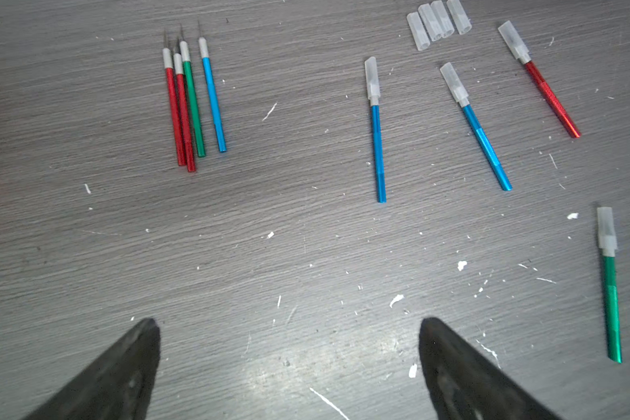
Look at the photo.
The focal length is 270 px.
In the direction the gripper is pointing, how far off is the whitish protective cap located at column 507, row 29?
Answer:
0.281 m.
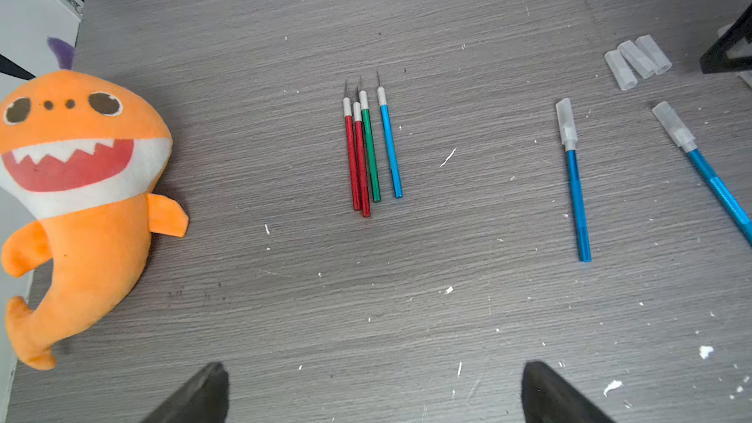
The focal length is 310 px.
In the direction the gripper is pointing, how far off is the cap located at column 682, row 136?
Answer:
0.208 m.
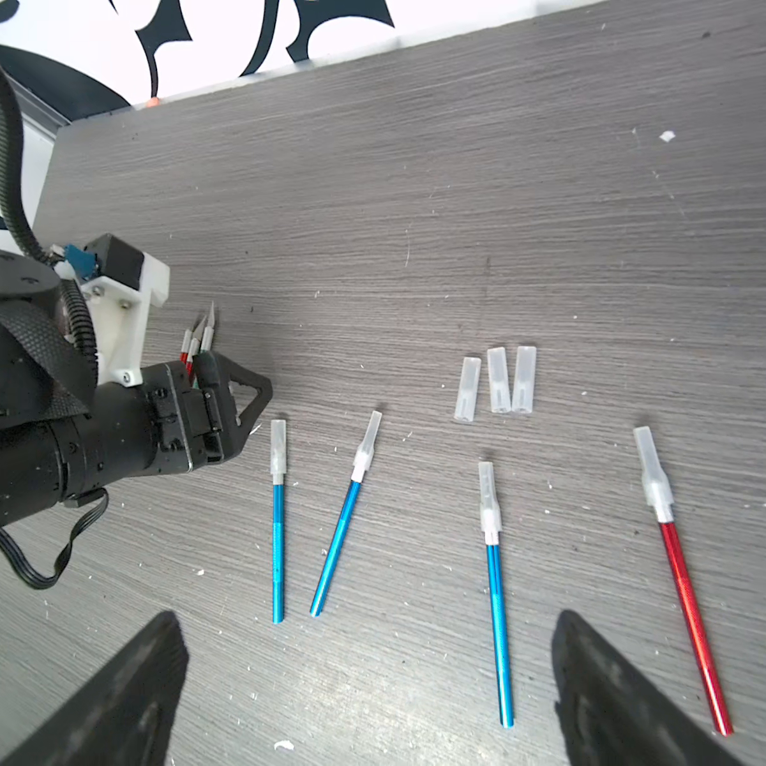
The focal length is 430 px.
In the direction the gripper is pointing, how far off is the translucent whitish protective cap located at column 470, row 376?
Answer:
0.209 m.
